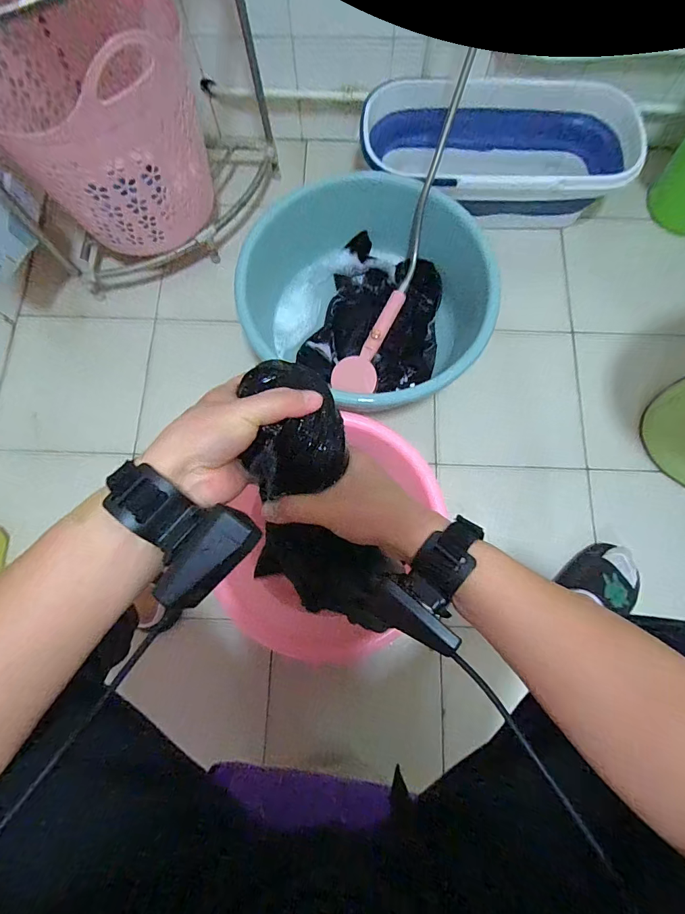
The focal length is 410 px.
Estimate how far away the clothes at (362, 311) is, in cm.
82.6
